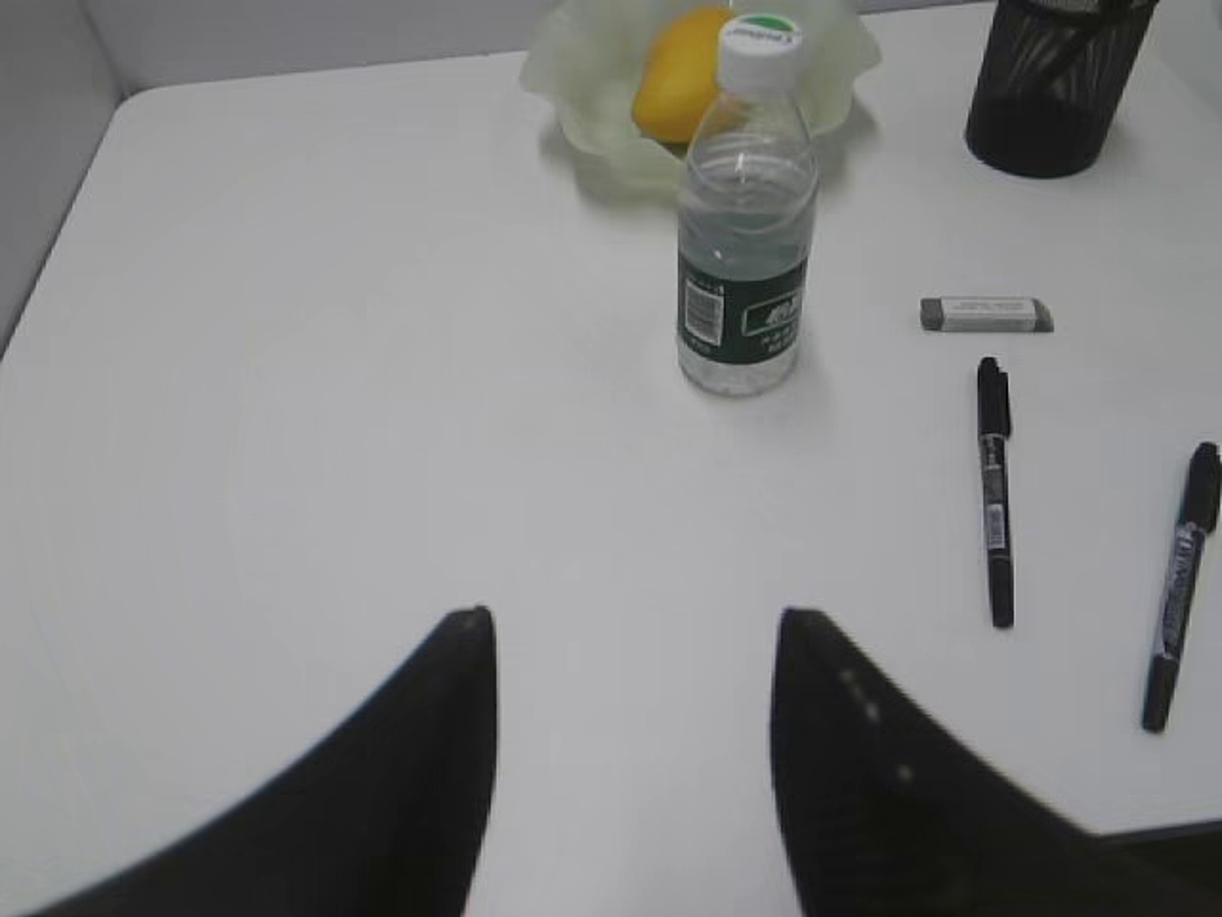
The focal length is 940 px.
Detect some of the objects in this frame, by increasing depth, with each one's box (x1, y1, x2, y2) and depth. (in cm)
- clear plastic water bottle: [678, 15, 819, 395], 36.7 cm
- black marker pen: [1142, 443, 1222, 734], 38.7 cm
- black marker pen: [978, 357, 1014, 629], 42.8 cm
- gray eraser: [920, 296, 1054, 332], 46.4 cm
- black pen holder: [966, 0, 1157, 178], 50.4 cm
- yellow lemon: [632, 6, 733, 143], 55.0 cm
- pale green bowl: [521, 0, 880, 185], 60.6 cm

